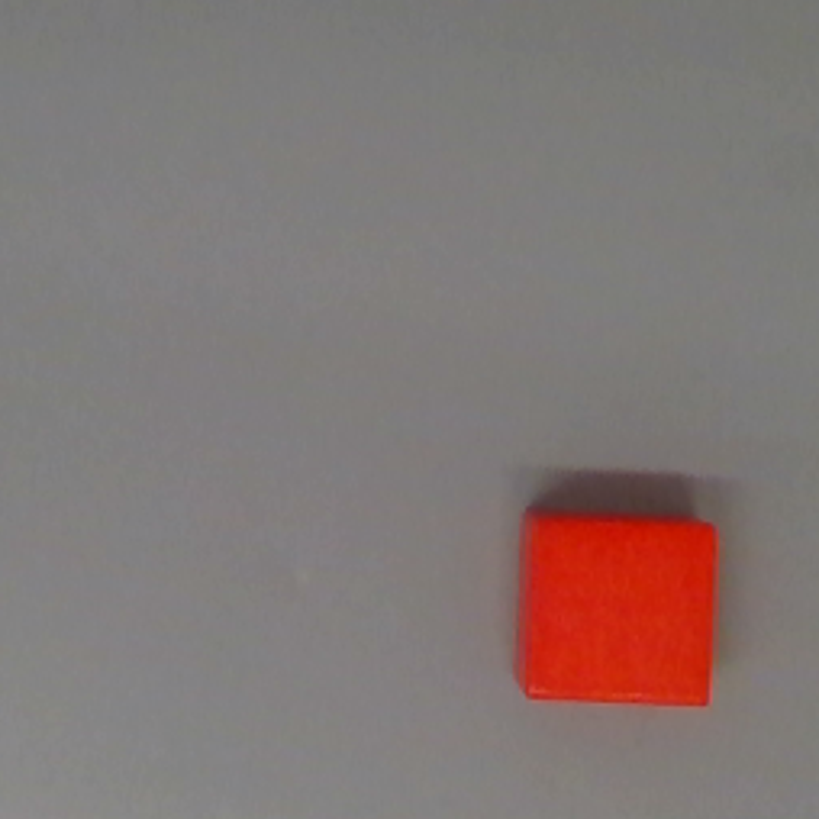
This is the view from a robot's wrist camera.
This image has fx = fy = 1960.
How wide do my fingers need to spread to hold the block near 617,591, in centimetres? approximately 4.6 cm
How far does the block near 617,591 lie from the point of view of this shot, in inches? approximately 18.5 in
